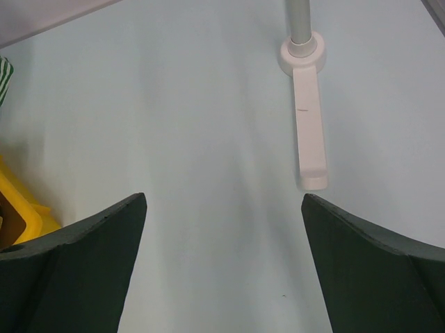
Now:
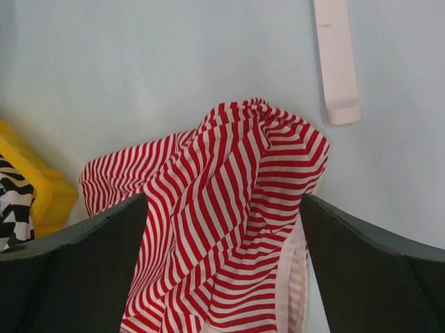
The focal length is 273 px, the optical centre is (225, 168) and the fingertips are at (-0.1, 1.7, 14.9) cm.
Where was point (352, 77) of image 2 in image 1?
[322, 153]
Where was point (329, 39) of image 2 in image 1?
[306, 120]
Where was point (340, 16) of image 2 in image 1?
[314, 105]
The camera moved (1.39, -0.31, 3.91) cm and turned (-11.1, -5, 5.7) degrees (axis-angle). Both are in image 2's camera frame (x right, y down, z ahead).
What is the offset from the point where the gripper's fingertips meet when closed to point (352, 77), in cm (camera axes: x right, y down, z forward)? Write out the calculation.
Match in image 1: (322, 153)
Lens distortion: small
Corrected for the turn = (322, 153) rotated by (11.1, 5, -5.7) degrees = (349, 86)
Parallax in y = 86 - 77 = 9 px, too small to triangulate
Estimated depth ≈ 24.3 cm
Right of the camera ≈ 11.5 cm
Down from the camera ≈ -8.2 cm
From the fingertips = (right, down, depth) - fingertips = (11.5, -8.2, 24.3) - (-0.1, 1.7, 14.9) = (11.6, -9.9, 9.4) cm
Is that point where the fingertips would close? no
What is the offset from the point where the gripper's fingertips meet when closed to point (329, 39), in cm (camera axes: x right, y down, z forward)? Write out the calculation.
Match in image 1: (306, 120)
Lens distortion: small, but there's too little parallax to triangulate reliably
Estimated depth ≈ 25.5 cm
Right of the camera ≈ 9.9 cm
Down from the camera ≈ -12.3 cm
From the fingertips = (right, down, depth) - fingertips = (9.9, -12.3, 25.5) - (-0.1, 1.7, 14.9) = (10.0, -14.0, 10.6) cm
Is that point where the fingertips would close? no
